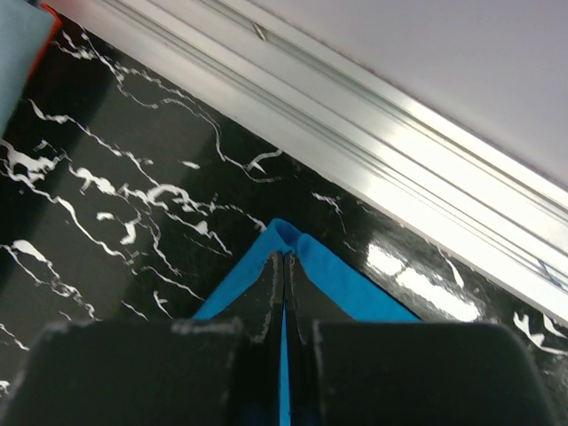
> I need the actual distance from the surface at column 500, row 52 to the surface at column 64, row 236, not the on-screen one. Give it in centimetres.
roughly 28.8 centimetres
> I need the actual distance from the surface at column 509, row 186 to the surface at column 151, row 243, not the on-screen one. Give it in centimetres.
roughly 21.5 centimetres
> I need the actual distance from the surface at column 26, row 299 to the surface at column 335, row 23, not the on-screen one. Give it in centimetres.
roughly 27.4 centimetres
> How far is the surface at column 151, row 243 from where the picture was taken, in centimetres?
Its depth is about 22.2 centimetres.
